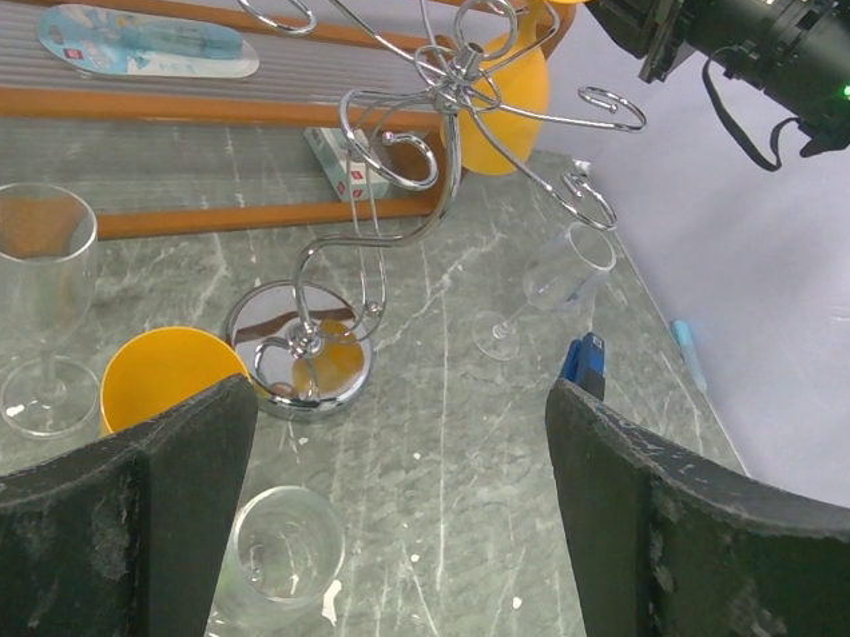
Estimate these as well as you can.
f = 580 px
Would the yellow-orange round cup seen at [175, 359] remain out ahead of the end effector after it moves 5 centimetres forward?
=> yes
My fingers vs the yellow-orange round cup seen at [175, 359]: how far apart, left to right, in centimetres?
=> 14.6 centimetres to the left
